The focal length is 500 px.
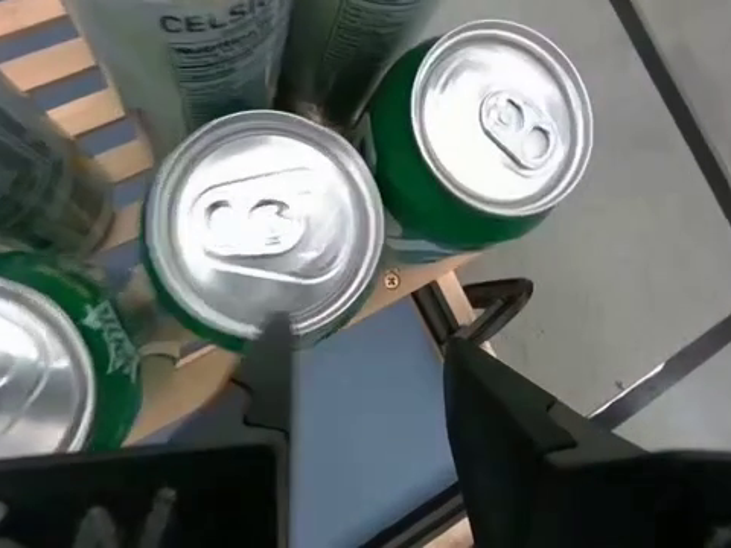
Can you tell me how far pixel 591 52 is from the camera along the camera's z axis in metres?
1.47

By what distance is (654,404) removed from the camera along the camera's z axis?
138.6 centimetres

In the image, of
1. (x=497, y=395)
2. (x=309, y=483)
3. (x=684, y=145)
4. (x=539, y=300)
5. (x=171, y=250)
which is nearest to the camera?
(x=497, y=395)

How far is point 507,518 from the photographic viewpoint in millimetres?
76

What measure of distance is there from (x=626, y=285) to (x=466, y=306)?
45.98 inches

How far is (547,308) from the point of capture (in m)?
1.35

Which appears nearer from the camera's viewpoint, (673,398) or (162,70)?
(162,70)

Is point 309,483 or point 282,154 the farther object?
point 309,483

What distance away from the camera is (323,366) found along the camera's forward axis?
40.2 cm

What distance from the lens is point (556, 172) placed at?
137 millimetres

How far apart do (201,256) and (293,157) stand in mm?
31

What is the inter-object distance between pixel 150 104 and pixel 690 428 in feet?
5.47

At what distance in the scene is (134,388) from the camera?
0.12 metres

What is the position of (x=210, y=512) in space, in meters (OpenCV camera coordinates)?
(-0.014, 0.022, 0.045)

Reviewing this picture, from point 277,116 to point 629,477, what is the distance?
3.91 inches

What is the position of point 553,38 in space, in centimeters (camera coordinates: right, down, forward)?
(54.4, -68.3, 145.4)

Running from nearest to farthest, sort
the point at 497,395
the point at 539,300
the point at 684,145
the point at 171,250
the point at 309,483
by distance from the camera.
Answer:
1. the point at 497,395
2. the point at 171,250
3. the point at 309,483
4. the point at 539,300
5. the point at 684,145

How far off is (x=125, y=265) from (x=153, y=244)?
130mm

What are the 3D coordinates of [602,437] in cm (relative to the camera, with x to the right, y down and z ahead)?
(3.3, 2.3, 7.0)

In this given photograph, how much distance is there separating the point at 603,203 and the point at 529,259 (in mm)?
290

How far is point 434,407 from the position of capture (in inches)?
16.72

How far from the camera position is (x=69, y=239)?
188mm
